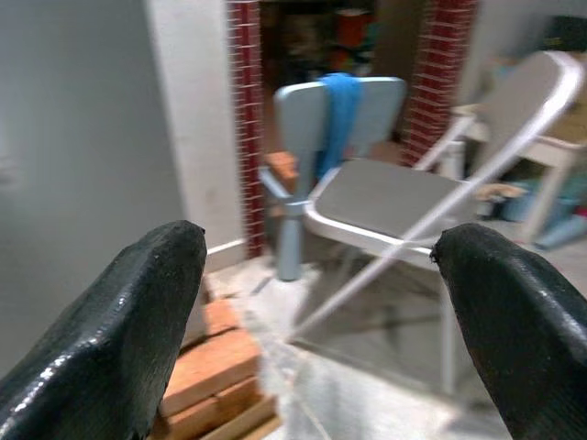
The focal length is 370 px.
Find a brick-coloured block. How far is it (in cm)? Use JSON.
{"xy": [216, 364], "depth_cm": 77.2}
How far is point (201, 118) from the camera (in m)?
1.00
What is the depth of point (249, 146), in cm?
110.2
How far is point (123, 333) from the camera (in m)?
0.06
